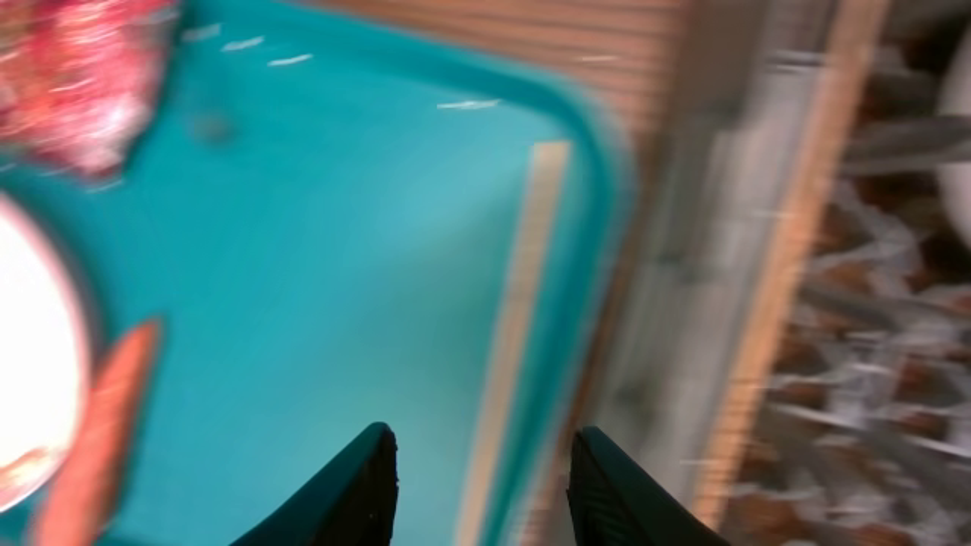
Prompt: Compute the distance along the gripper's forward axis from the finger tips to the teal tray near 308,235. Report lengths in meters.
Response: 0.149 m more.

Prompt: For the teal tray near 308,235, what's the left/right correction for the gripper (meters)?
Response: Best guess: 0.083 m to the left.

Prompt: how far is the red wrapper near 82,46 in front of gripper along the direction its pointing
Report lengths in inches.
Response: 6.3 in or so.

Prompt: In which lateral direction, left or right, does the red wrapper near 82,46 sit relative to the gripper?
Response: Pretty sure it's left.

